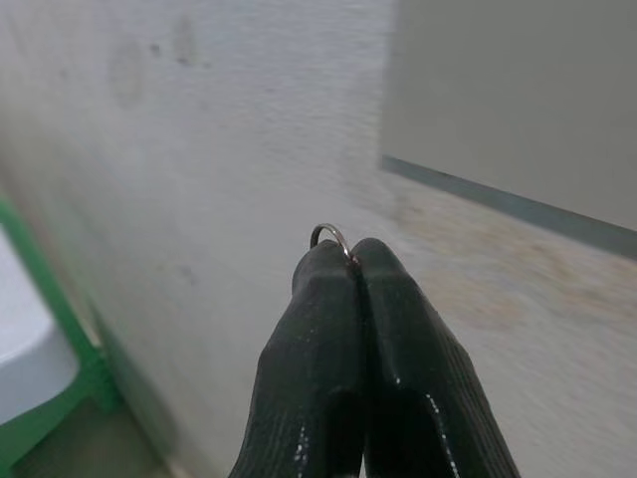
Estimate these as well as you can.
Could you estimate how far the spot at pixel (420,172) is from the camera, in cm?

14.4 cm

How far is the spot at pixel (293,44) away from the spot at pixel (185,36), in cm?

9.3 cm

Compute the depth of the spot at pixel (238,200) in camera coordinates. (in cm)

24.9 cm

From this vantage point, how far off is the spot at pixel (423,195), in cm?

14.7 cm

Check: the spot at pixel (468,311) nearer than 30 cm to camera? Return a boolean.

true

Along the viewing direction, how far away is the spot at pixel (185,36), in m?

0.227 m

